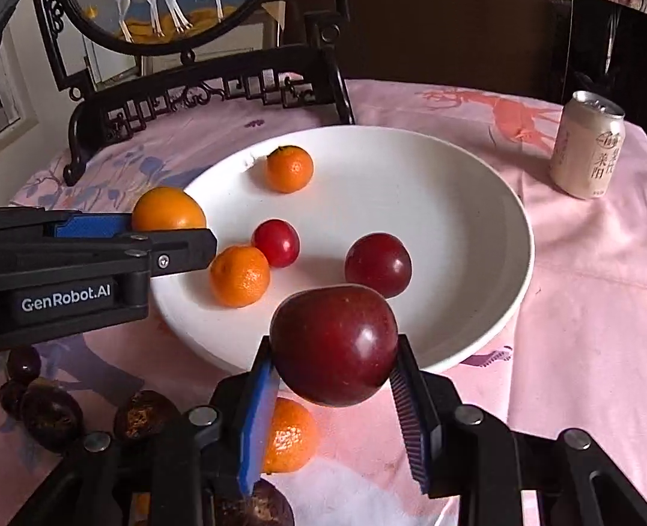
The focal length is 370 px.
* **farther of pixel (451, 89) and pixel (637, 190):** Pixel (451, 89).
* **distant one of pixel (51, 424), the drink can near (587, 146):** The drink can near (587, 146).
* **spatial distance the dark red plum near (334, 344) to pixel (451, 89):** 49.2 cm.
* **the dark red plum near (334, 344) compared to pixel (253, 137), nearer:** The dark red plum near (334, 344).
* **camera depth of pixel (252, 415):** 8.2 cm.
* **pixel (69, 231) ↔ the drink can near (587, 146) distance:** 36.7 cm.
